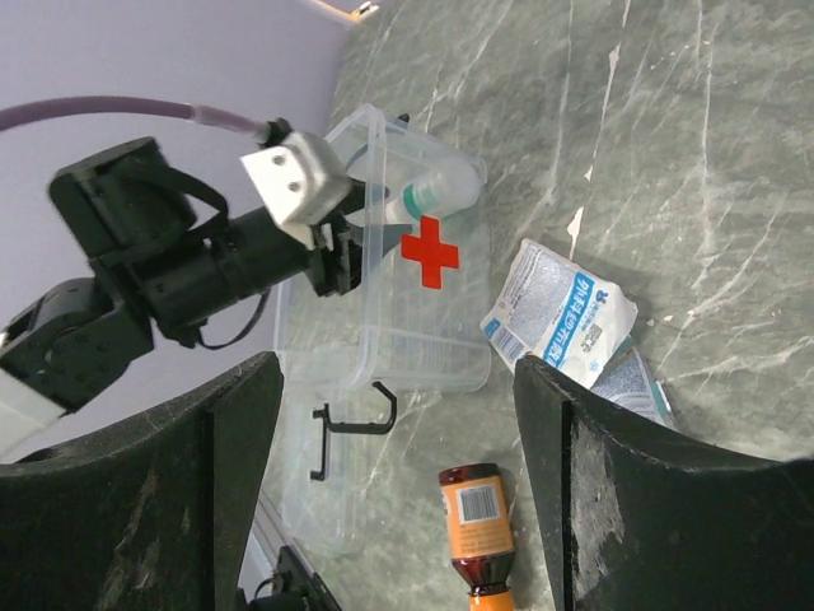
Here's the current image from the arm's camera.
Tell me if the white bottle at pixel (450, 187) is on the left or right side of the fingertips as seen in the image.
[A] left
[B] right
B
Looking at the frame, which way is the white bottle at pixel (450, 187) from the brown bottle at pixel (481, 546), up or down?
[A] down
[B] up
B
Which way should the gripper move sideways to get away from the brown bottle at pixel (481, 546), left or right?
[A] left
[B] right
A
